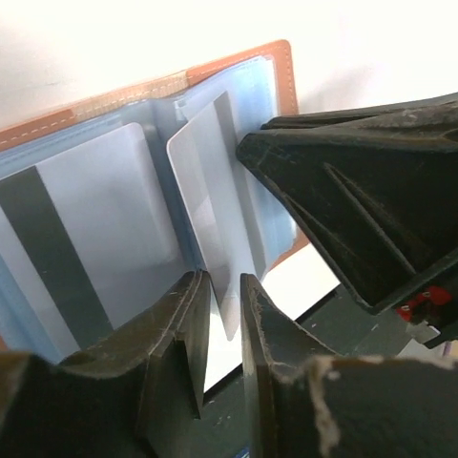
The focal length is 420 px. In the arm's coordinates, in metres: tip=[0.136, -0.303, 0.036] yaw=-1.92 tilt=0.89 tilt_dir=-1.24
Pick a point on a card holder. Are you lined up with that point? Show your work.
Card holder: pixel (32, 326)
Where the gripper would land if lowered vertically: (186, 260)
Offset right in the picture ~ -0.059 m
Offset up in the picture ~ -0.004 m
Picture right, in the arm's axes = (cos(yaw), sin(yaw)) = (cos(-1.92), sin(-1.92)) = (-0.342, -0.940)
Picture up, in the arm's axes = (-sin(yaw), cos(yaw)) = (0.940, -0.342)
Move = offset right * picture right + offset up * picture up = -0.059 * (-0.342, -0.940) + (-0.004) * (0.940, -0.342) = (0.016, 0.057) m
New position = tip + move = (0.136, -0.303) + (0.016, 0.057) = (0.152, -0.246) m
Distance to move = sqrt(0.016**2 + 0.057**2) = 0.059 m
Lined up (within 0.02 m)? 0.059 >= 0.02, so no
